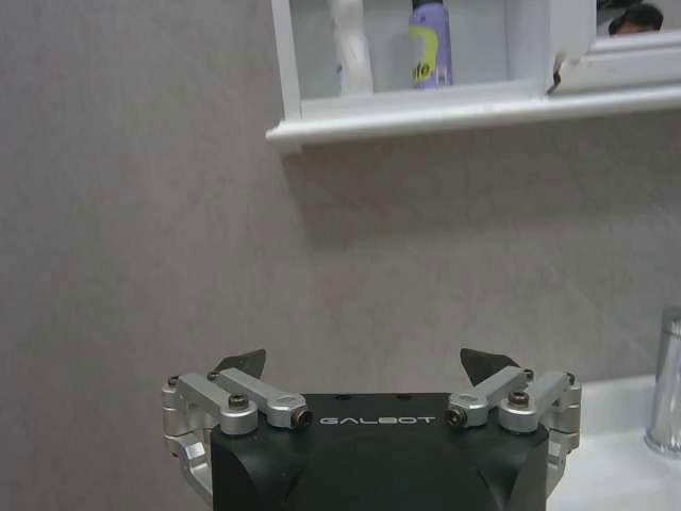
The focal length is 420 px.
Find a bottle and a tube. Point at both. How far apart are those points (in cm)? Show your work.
Bottle: at (431, 44), depth ≈ 44.9 cm
Tube: at (351, 48), depth ≈ 44.8 cm
Gap across the image ≈ 8.6 cm
Depth gap = 44.9 − 44.8 = 0.1 cm
Total distance = √(gap across the image² + depth gap²) = √(8.6² + 0.1²) = 8.6 cm
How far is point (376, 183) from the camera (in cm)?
53.5
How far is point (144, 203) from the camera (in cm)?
52.6
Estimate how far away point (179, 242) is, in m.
0.536
